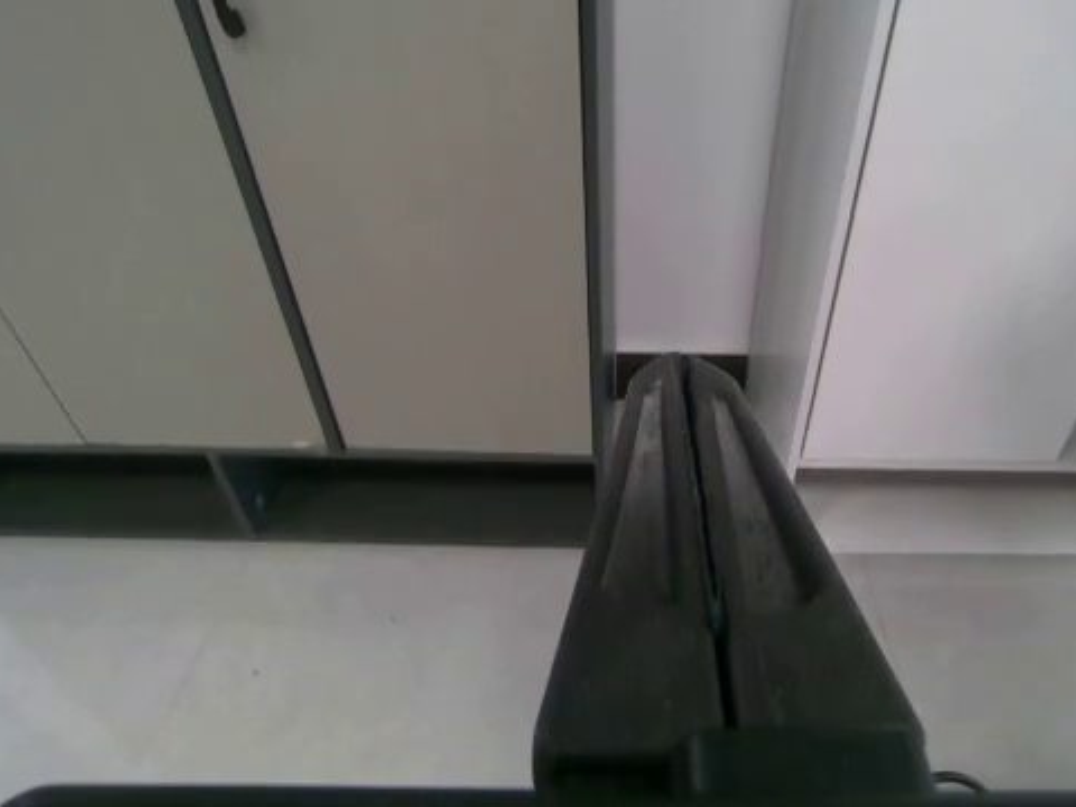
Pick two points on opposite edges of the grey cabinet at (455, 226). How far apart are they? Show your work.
True size ≈ 19.9 cm
Edges: (275, 232), (584, 223)
Apparent size = sqrt((584 - 275)^2 + (232 - 223)^2) = 309 px
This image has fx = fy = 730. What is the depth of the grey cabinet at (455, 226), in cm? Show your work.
Distance from the camera = focal length * true size / apparent size = 730 * 19.9 / 309 = 47.0 cm
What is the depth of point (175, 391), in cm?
55.1
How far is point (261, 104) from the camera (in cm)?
41.7
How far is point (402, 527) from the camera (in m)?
0.659
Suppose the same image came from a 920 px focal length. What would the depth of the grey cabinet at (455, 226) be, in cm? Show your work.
Distance from the camera = focal length * true size / apparent size = 920 * 19.9 / 309 = 59.2 cm
